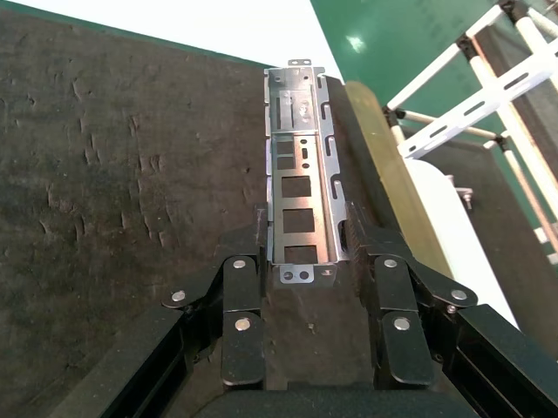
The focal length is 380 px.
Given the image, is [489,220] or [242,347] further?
[489,220]

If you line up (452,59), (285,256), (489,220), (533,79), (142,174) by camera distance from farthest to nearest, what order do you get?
(489,220) > (452,59) > (533,79) > (142,174) > (285,256)

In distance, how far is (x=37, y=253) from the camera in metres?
0.170

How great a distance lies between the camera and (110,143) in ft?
0.708

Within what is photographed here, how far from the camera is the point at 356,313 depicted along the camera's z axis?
25.3 centimetres

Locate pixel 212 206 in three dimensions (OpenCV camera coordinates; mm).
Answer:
(-40, -1, 231)

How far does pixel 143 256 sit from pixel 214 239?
0.138ft

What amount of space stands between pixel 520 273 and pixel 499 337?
133.9 centimetres

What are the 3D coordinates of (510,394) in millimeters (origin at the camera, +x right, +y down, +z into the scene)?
(53, 43, 85)

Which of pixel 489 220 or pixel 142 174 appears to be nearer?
pixel 142 174

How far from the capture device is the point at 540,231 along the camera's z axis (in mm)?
1372

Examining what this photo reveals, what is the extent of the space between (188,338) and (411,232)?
0.238m

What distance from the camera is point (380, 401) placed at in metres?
0.070

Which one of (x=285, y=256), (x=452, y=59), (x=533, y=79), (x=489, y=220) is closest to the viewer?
(x=285, y=256)

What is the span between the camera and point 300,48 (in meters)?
0.584

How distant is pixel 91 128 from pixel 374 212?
0.665 feet

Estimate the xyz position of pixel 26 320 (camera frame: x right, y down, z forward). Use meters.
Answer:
(-0.104, 0.046, 0.156)

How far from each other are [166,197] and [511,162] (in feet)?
5.032

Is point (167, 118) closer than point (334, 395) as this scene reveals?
No

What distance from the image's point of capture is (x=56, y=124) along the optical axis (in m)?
0.204

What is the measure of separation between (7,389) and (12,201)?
8.2cm

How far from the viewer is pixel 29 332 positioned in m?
0.154

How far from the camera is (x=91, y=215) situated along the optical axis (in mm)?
192
